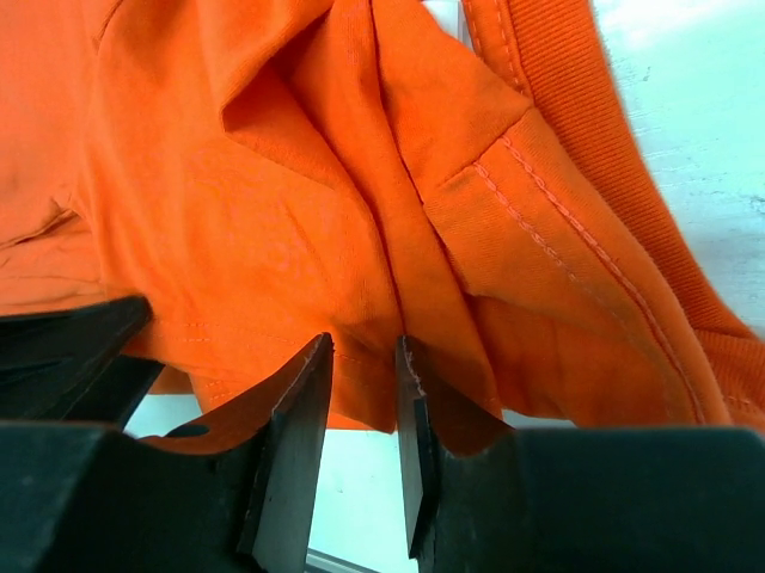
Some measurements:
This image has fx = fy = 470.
Operator: On which side, left or right, of the fingers is the orange cloth at [230, 124]? Use a full sentence.
Robot: Aligning the TCP with the orange cloth at [230, 124] requires a shift to the left.
Operator: How far does the TCP still need to travel forward to reach the level of the orange cloth at [230, 124], in meters? Use a full sentence.
Robot: Moving straight along its axis, the tool tip reaches the level of the orange cloth at [230, 124] after 0.018 metres.
